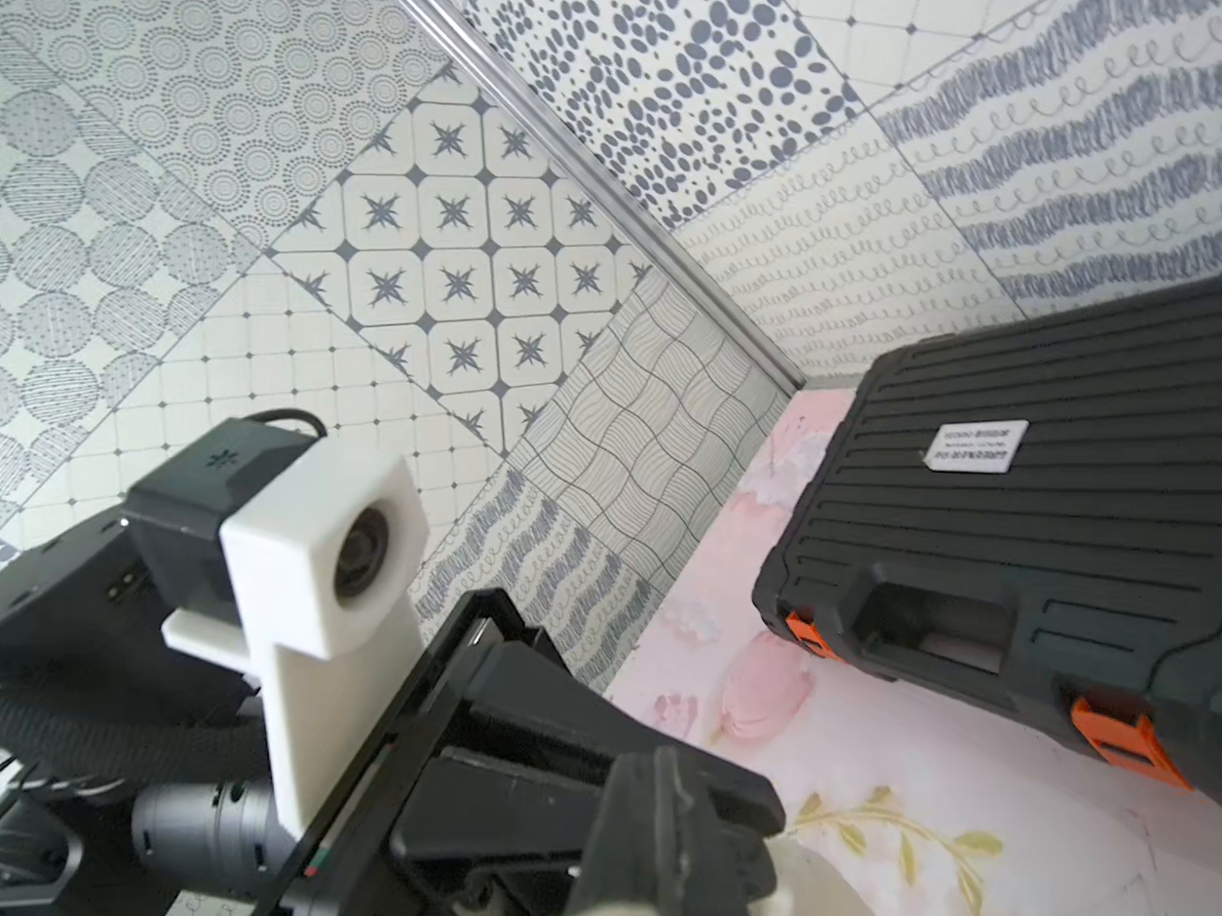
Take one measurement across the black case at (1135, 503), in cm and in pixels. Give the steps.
True span ≈ 27.2 cm
Edges: (1049, 734), (1220, 277)
Span in pixels = √((1220 − 1049)² + (734 − 277)²) = 488 px
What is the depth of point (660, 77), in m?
0.636
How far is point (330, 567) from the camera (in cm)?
12.1
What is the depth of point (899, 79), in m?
0.473
